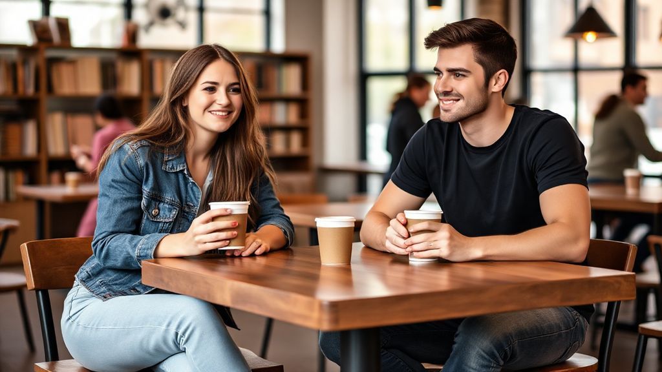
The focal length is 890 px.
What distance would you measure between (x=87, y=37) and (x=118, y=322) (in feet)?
22.5

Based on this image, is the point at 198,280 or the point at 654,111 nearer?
the point at 198,280

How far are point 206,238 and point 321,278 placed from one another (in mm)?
361

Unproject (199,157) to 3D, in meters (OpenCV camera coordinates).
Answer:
(-0.34, -0.08, 2.33)

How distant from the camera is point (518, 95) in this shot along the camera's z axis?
8953 millimetres

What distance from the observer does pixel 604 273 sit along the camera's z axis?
5.71ft

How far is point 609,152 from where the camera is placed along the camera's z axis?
6.01 meters

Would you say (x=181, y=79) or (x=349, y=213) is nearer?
(x=181, y=79)

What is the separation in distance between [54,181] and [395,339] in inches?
244

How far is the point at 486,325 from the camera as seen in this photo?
189cm

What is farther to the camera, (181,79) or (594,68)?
(594,68)

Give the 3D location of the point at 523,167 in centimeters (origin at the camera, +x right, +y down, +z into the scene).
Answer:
(48, -5, 220)

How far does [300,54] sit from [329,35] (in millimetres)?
654

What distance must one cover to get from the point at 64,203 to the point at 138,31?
1.78m

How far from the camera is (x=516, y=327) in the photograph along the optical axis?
6.24 ft

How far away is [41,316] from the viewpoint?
2199 mm

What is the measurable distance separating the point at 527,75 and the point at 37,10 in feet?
15.6

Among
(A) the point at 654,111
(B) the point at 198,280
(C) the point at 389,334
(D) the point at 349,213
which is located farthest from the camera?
(A) the point at 654,111

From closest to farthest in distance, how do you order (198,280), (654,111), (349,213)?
(198,280) → (349,213) → (654,111)

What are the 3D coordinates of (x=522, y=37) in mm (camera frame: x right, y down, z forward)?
(1911, -1491, 8891)

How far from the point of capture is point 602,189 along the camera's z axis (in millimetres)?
5008

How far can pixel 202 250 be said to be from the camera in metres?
1.93

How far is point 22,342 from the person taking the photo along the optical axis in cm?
451
